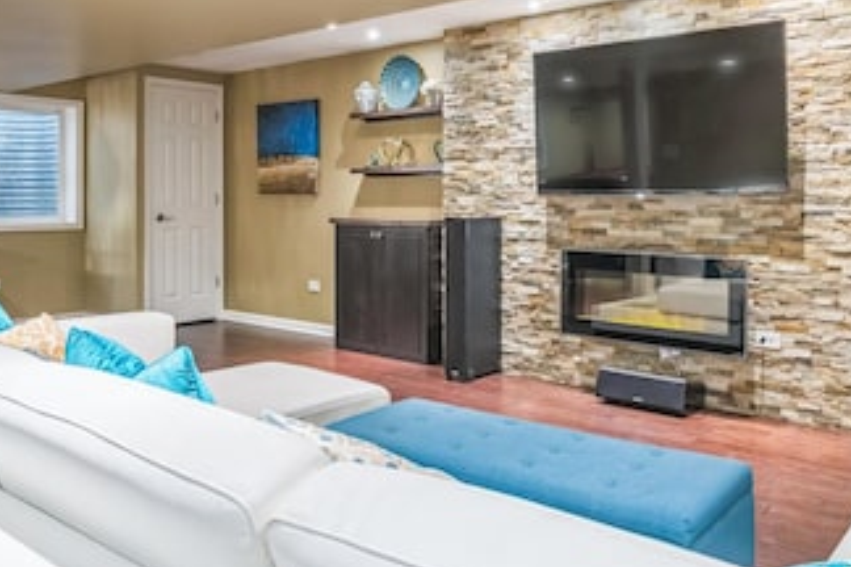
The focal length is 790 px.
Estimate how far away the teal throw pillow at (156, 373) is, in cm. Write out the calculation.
Edges: (63, 348), (209, 389)
Physical span: about 31.2 cm
Span in pixels = sqrt((209 - 63)^2 + (389 - 348)^2) = 152 px
Distance from the camera = focal length * physical span / span in pixels = 790 * 31.2 / 152 = 162.2 cm
